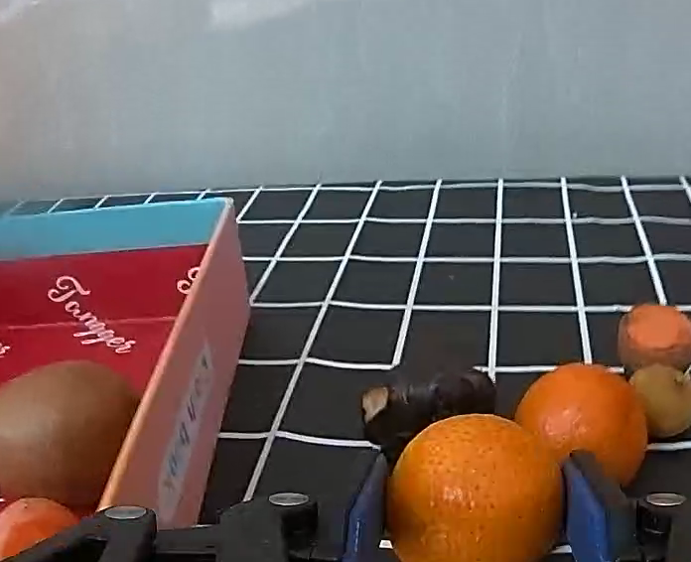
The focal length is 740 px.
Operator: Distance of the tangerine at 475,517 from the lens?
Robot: 0.128 m
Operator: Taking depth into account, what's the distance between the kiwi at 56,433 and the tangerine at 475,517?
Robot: 0.147 m
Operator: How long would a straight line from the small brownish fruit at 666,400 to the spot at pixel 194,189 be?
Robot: 0.402 m
